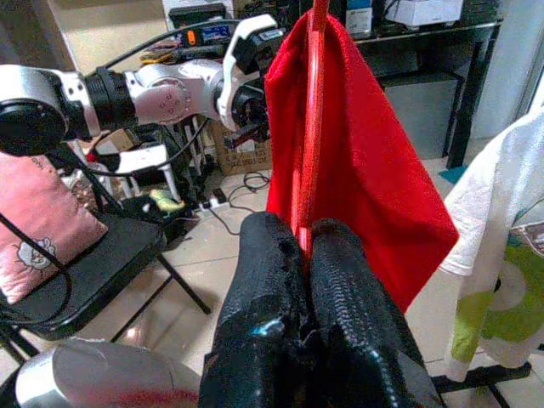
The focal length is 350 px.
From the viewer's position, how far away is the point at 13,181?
82.9cm

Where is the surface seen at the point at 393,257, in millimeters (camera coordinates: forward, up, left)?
(147, -24, -52)

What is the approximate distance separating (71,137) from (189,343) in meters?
0.934

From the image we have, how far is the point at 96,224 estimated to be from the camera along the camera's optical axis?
97.6cm

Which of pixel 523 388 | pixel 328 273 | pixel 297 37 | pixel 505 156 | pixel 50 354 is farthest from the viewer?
pixel 523 388

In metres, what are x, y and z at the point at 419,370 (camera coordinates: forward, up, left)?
(0.056, -0.028, -0.024)

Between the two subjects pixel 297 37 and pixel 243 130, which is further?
pixel 243 130

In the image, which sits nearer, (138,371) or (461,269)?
(138,371)

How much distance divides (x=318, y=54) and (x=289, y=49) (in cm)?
4.7

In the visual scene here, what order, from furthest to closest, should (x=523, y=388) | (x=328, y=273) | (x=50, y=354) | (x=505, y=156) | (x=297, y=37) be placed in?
(x=523, y=388) > (x=505, y=156) > (x=50, y=354) > (x=297, y=37) > (x=328, y=273)

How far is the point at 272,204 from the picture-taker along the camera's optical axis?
16.0cm

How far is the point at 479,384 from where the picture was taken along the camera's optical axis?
898mm

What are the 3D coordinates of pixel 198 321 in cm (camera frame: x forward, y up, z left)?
(117.9, -41.7, 25.7)

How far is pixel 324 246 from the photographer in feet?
0.253

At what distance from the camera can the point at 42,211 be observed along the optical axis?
2.843ft

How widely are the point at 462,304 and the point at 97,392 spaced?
1.831 ft

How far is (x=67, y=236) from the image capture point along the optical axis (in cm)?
90.1

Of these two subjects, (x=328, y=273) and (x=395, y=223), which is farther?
(x=395, y=223)

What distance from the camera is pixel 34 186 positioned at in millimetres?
860

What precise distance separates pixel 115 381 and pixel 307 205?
1.157 feet

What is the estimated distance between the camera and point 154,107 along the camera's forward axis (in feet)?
1.200

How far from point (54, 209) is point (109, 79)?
2.270 feet
